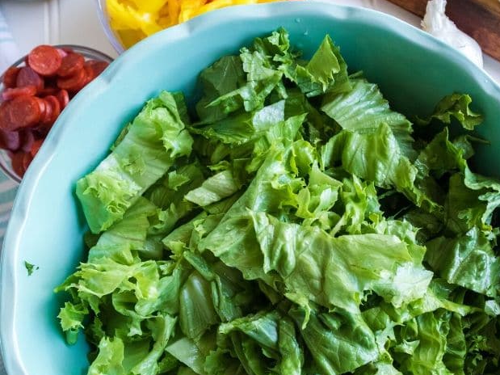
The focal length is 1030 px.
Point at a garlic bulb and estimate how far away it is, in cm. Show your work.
Position in the image: (450, 31)
Edges: (426, 6), (482, 64)
Size in the image = sqrt((482 - 426)^2 + (64 - 6)^2) = 81 px
Real size ≈ 4.8 cm
Depth = focal length * real size / size in the image = 1030 * 4.8 / 81 = 61.0 cm
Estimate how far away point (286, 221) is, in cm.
49.9
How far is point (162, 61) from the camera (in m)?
0.528
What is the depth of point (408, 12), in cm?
64.3
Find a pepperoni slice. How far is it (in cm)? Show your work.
Position in the image: (44, 60)
Edges: (27, 56), (60, 63)
Size in the image = sqrt((60 - 27)^2 + (63 - 56)^2) = 34 px
Real size ≈ 2.0 cm
Depth = focal length * real size / size in the image = 1030 * 2.0 / 34 = 60.6 cm
